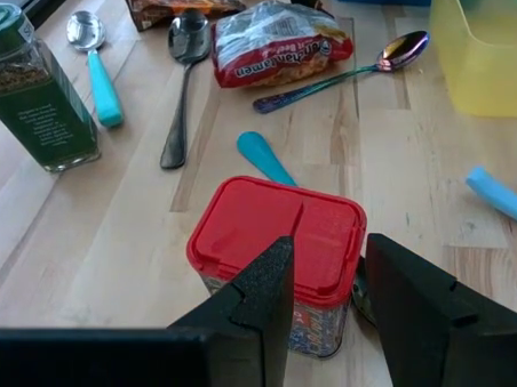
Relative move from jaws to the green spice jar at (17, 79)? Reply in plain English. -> 180 mm to the left, 40 mm up and 133 mm forward in the gripper frame.
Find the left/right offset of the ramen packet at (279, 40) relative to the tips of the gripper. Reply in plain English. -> Looks like 25 mm to the left.
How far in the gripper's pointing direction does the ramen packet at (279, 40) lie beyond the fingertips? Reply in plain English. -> That'd be 232 mm.
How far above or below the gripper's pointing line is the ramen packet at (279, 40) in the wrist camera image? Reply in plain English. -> Approximately 64 mm up.
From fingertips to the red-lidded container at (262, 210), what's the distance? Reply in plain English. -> That's about 48 mm.
